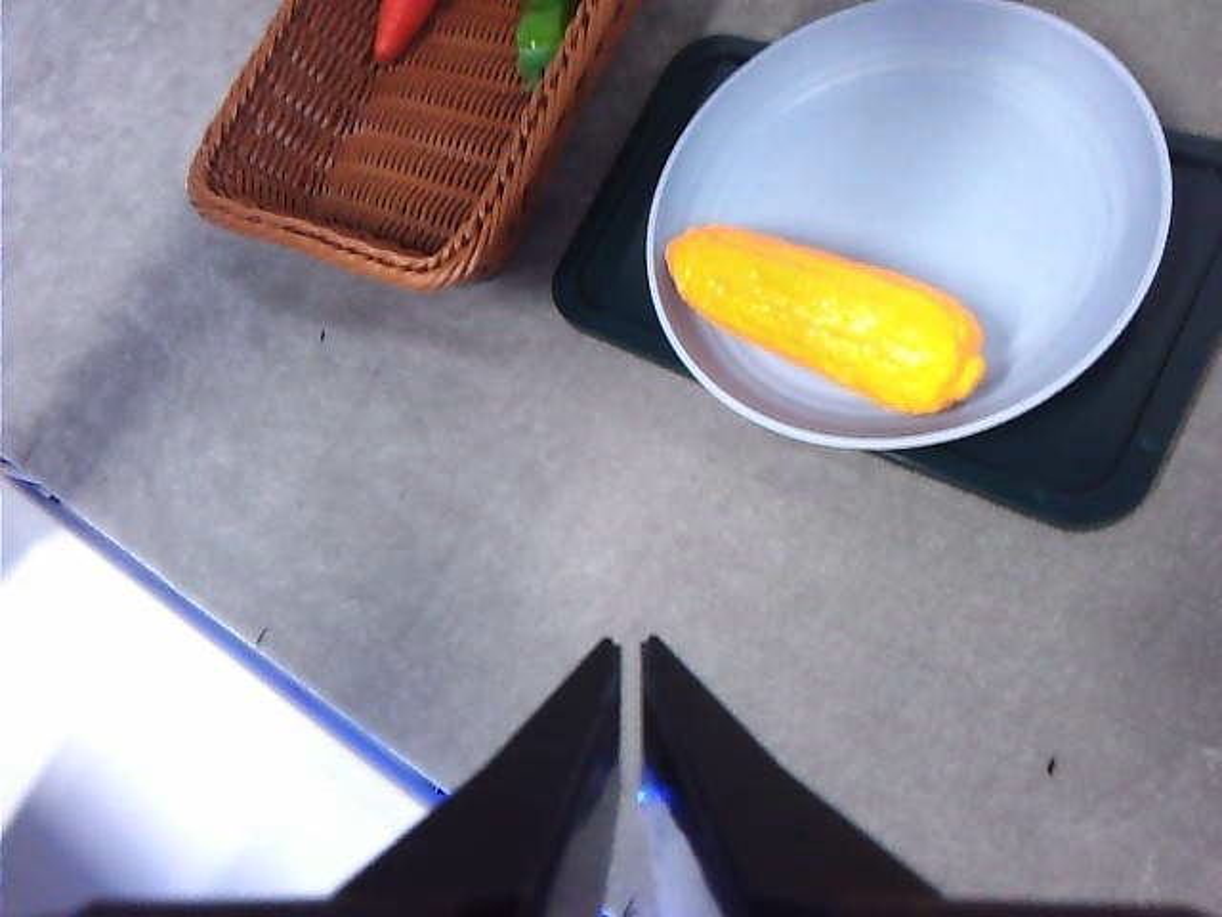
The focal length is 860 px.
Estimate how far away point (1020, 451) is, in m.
0.323
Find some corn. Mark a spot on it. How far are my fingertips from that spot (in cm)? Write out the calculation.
Where the fingertips would meet: pixel (633, 662), depth: about 12.3 cm
Corn: pixel (867, 325), depth: about 31.2 cm
Ahead = object depth - fingertip depth = 31.2 - 12.3 = 18.9 cm
Right of the fingertips: about 8.6 cm
Down from the fingertips: about -7.7 cm
Distance = sqrt(ahead^2 + right^2 + down^2) = sqrt(18.9^2 + 8.6^2 + (-7.7)^2) = 22.1 cm
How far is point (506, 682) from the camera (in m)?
0.368
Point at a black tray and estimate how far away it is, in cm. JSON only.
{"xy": [1075, 463], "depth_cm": 31.6}
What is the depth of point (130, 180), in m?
0.555
